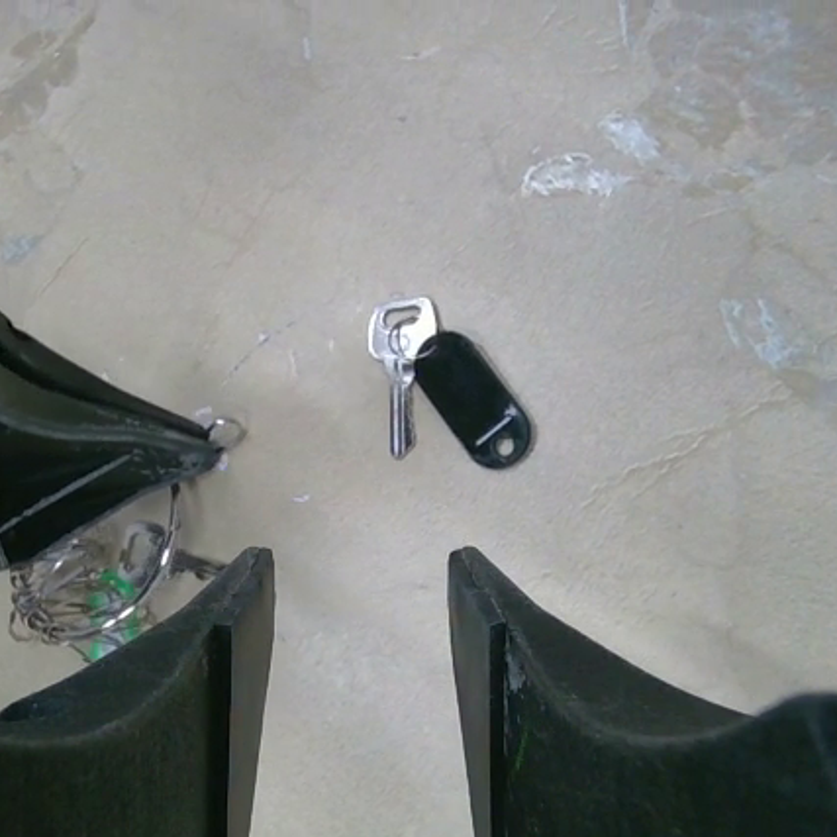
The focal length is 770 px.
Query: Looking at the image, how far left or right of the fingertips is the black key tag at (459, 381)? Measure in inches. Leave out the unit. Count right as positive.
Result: +1.2
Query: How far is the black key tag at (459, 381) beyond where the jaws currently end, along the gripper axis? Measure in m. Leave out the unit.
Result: 0.096
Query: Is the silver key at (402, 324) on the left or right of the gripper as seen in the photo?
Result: right
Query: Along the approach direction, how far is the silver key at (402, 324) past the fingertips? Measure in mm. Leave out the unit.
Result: 120
